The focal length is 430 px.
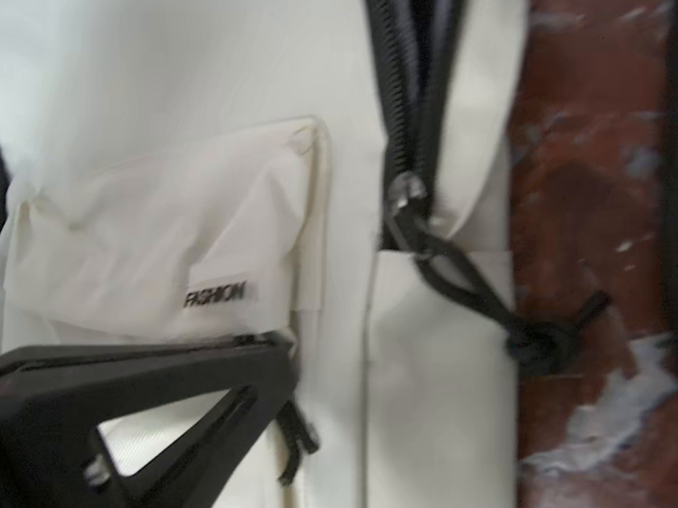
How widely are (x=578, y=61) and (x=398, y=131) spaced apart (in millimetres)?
53

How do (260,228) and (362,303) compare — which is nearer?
(362,303)

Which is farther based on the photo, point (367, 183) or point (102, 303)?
point (102, 303)

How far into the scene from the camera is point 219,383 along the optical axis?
0.13 meters

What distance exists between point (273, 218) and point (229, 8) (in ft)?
0.26

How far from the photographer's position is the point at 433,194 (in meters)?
0.11

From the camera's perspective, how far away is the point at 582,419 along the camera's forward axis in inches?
4.53

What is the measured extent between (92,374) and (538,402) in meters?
0.12

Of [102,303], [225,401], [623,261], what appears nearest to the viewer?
[623,261]

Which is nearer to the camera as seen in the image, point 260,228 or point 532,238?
point 532,238

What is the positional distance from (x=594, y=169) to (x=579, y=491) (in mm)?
81

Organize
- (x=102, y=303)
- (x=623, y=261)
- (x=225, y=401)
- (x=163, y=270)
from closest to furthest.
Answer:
(x=623, y=261) < (x=225, y=401) < (x=163, y=270) < (x=102, y=303)

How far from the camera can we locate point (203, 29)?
17.4 cm

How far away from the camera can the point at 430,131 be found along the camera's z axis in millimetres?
109

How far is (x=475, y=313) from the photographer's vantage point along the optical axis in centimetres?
11.2

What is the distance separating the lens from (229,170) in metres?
0.16

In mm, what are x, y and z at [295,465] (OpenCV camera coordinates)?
(-15, 68, 142)

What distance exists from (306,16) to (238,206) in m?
0.06

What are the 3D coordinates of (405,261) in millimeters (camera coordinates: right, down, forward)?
(17, 2, 115)

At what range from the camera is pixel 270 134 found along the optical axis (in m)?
0.15

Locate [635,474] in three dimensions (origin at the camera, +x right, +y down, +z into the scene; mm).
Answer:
(76, 53, 108)

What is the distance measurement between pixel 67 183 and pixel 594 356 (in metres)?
0.24

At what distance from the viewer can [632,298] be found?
111 millimetres
